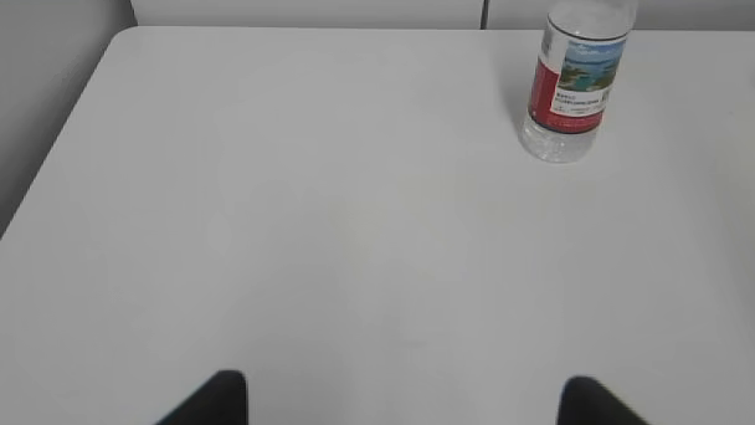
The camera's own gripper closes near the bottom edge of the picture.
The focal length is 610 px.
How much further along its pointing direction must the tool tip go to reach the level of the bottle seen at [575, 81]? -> 41.9 centimetres
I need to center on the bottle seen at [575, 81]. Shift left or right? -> right
